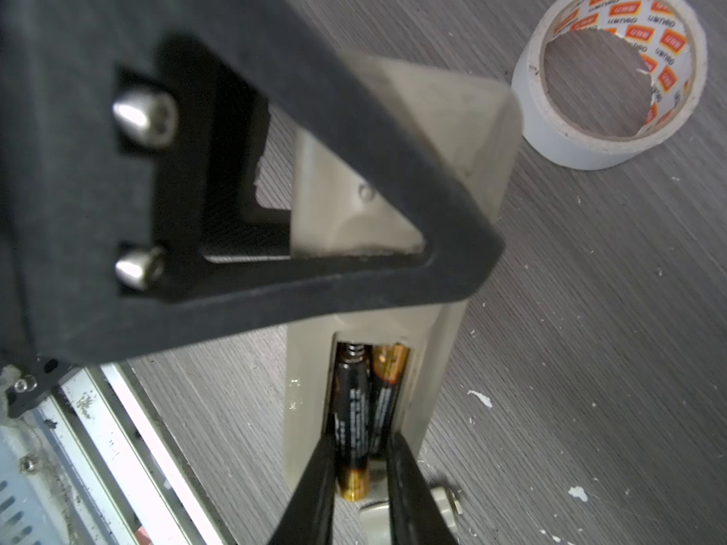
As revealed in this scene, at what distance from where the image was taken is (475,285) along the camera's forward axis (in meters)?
0.065

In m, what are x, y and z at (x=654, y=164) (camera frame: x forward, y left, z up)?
(0.185, -0.175, 0.061)

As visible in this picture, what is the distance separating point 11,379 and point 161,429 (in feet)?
0.329

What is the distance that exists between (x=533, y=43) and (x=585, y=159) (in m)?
0.067

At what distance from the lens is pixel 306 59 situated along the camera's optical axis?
4.1 centimetres

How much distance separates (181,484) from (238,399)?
64mm

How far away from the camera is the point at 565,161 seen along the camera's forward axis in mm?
182

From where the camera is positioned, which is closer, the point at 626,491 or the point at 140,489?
the point at 626,491

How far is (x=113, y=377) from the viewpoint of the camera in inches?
8.10

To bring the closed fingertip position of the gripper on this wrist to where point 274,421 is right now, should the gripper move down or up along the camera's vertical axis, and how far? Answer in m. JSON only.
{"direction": "down", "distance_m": 0.039}

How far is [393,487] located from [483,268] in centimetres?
5.7

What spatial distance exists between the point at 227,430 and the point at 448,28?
0.282 meters

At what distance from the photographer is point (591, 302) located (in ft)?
0.603

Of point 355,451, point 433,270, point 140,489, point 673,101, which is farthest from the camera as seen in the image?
point 140,489

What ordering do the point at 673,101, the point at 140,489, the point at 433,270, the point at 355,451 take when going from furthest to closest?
the point at 140,489
the point at 673,101
the point at 355,451
the point at 433,270

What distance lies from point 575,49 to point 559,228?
0.105 metres

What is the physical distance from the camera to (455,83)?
0.061m

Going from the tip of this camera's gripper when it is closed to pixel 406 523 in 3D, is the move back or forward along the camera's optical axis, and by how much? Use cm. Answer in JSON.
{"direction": "back", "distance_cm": 3.0}

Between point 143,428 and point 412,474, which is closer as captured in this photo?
point 412,474

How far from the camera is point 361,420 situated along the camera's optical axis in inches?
3.43

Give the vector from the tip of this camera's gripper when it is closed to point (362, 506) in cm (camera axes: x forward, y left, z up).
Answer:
(9.4, -0.1, -8.5)

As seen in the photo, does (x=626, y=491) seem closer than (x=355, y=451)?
No

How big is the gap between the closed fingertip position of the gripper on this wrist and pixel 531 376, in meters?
0.138

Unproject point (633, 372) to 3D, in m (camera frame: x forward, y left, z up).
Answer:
(0.181, -0.160, -0.056)

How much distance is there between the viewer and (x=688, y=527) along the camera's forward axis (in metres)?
0.175

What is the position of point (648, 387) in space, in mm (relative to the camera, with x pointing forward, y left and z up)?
(180, -168, -64)

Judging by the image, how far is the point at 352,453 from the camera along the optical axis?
0.089m
